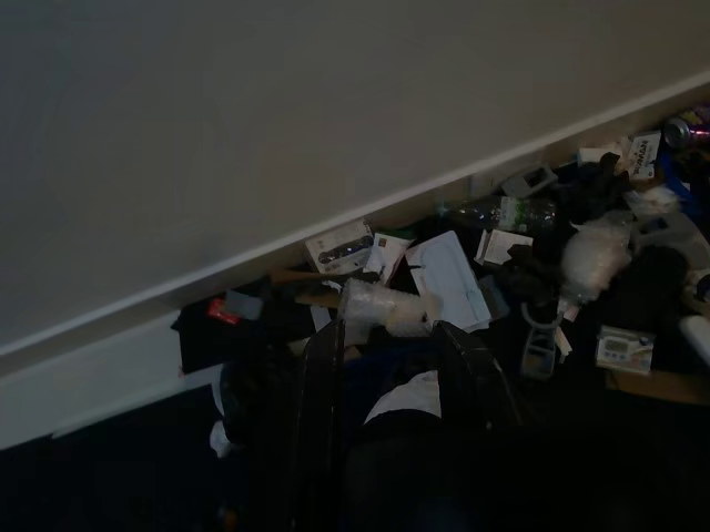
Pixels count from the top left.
the surface at (64, 144) camera depth: 17.2 inches.
lens-to-surface at (7, 85) distance: 14.7 inches.
more remote of the surface at (82, 119) and the surface at (433, 169): The surface at (433, 169).
Euclidean the surface at (64, 144)–the surface at (246, 417): 15.2 inches.
the surface at (7, 85) to the surface at (433, 169) straight line: 18.8 inches.
the surface at (40, 220) → the surface at (677, 171) length: 32.6 inches.
the surface at (246, 417) vs the surface at (40, 220) farther: The surface at (246, 417).
the surface at (677, 171) depth value: 24.9 inches.
